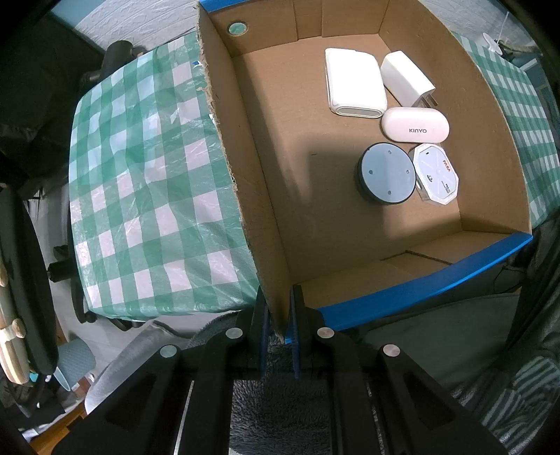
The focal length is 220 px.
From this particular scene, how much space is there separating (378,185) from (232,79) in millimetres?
180

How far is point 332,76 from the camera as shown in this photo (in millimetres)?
173

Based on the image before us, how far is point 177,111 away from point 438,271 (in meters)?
0.32

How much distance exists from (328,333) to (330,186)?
15.8cm

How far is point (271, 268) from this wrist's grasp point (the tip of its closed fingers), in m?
0.01

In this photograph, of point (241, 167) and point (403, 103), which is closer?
point (241, 167)

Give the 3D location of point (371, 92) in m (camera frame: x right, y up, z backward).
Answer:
(0.095, 0.146, -0.169)

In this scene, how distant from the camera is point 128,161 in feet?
0.74

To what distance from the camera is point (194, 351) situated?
0.07 meters

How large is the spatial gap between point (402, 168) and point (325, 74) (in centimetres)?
14.3

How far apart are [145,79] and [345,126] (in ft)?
0.95

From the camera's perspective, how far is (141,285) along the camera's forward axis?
0.23 meters

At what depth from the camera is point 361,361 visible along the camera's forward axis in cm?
6.6

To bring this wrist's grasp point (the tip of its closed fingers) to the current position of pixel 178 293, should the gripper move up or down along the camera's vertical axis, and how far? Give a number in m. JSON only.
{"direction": "down", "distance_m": 0.033}

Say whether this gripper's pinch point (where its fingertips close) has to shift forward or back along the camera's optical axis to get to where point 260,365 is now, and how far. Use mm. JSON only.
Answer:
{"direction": "back", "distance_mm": 63}

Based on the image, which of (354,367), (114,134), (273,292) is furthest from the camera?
(114,134)

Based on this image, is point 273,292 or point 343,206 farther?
point 343,206

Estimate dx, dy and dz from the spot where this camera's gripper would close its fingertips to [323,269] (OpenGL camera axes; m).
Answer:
(0.044, 0.001, -0.076)

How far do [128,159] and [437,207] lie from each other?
38.9 centimetres

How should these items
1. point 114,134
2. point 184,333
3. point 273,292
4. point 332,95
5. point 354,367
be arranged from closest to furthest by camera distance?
point 354,367 → point 273,292 → point 332,95 → point 114,134 → point 184,333

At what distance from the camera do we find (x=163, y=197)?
228 millimetres

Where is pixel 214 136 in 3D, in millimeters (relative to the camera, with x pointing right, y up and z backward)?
(-73, 114, -221)

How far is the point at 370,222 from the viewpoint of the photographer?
20.2 centimetres

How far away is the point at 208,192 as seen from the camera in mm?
225

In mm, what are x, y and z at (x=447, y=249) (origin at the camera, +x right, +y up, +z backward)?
(153, -12, -150)

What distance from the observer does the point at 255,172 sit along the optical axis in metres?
0.17
